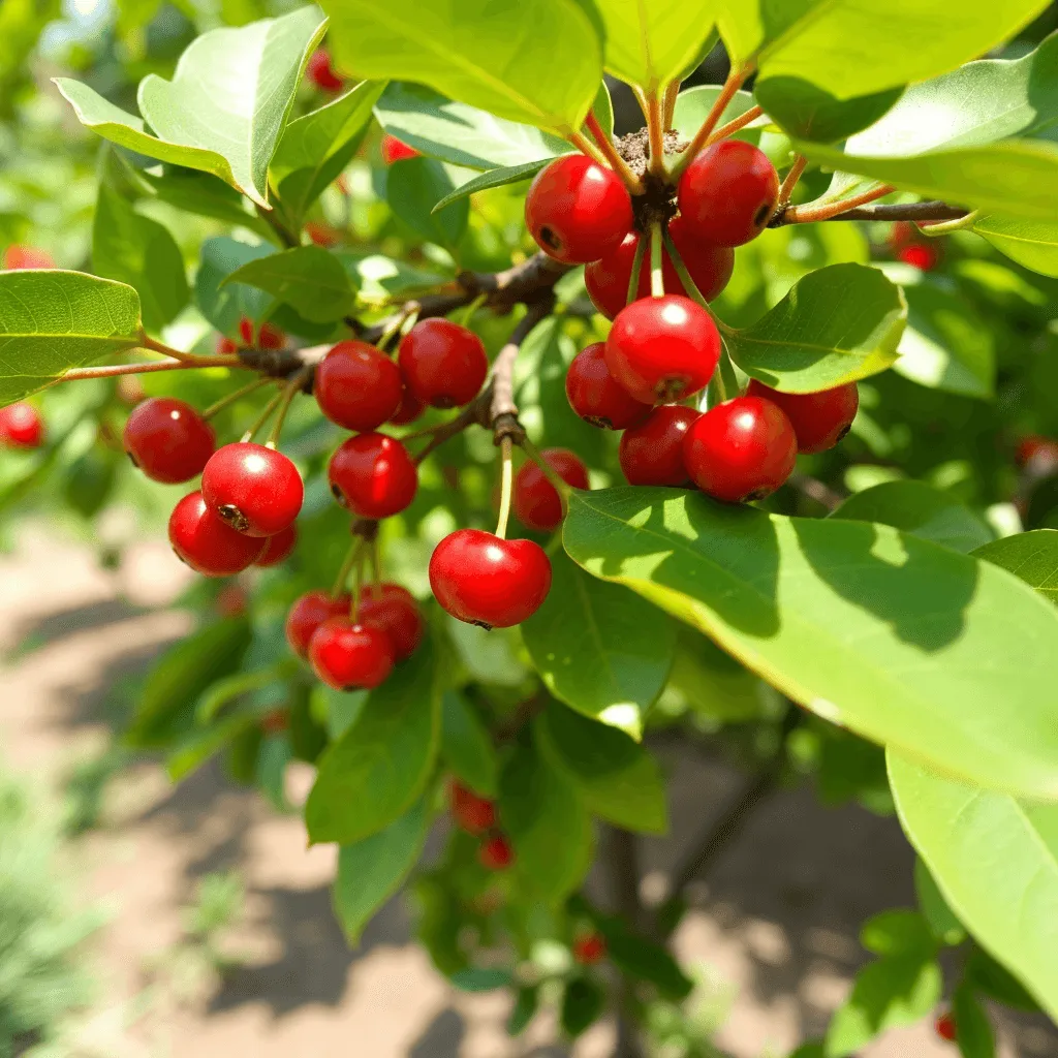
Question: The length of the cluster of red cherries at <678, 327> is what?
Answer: Best guess, 4.4 centimetres.

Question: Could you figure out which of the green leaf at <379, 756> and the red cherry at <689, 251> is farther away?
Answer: The green leaf is deeper.

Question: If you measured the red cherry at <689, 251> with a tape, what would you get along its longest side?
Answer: Roughly 1.9 centimetres at its longest.

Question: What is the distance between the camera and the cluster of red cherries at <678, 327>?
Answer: The depth is 13.1 centimetres.

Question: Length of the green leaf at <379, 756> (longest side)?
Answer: That's around 3.7 centimetres.

